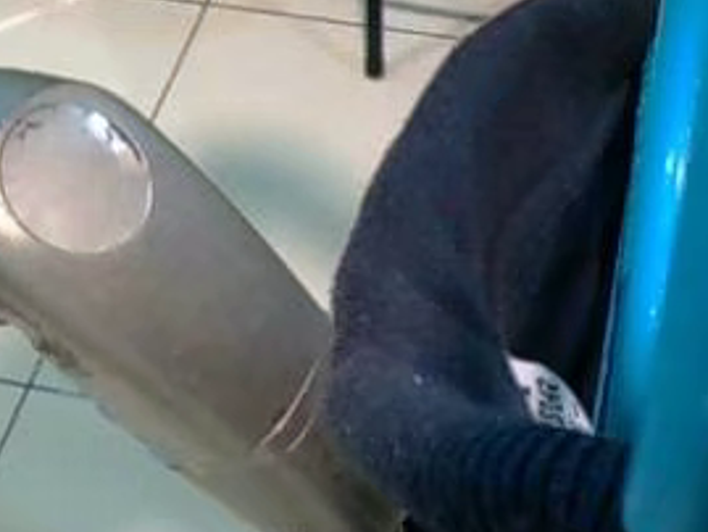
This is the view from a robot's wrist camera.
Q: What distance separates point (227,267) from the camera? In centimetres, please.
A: Maybe 37.8 cm.
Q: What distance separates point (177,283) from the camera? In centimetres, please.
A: Maybe 36.5 cm.
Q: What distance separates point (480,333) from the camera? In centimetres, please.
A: Maybe 9.0 cm.
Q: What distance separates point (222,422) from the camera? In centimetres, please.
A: Maybe 39.2 cm.
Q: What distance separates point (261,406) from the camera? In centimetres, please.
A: Maybe 39.7 cm.
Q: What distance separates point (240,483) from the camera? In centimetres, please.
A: Maybe 42.2 cm.
